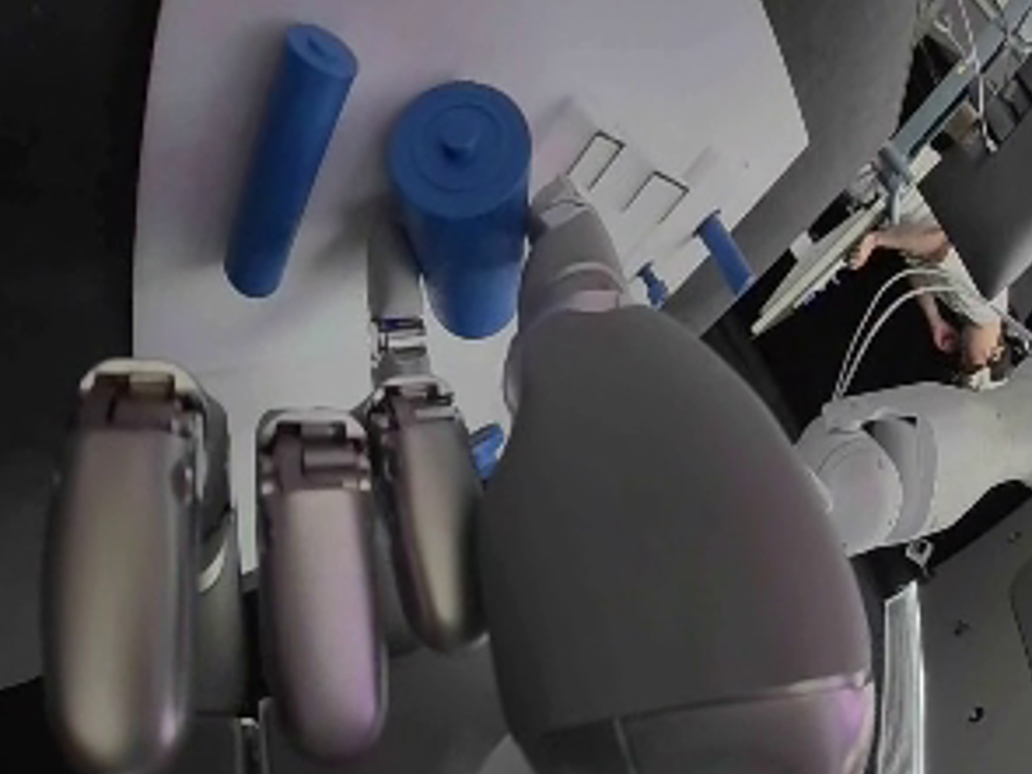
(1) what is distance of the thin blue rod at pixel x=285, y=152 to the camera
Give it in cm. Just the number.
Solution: 7.8
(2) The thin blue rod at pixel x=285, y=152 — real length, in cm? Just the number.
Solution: 4.9
